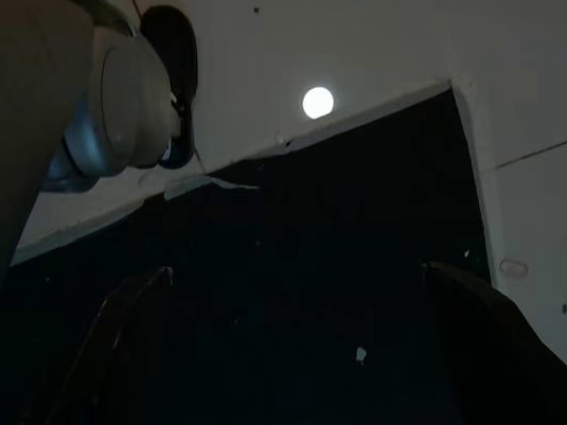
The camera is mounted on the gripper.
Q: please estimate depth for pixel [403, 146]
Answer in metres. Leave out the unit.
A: 0.578
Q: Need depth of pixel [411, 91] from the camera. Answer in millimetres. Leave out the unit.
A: 569
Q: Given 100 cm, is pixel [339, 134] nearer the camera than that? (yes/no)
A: Yes
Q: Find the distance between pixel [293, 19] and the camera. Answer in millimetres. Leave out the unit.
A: 544
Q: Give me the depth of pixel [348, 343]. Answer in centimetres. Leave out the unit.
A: 60.1
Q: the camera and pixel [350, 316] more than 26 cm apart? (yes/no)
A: Yes
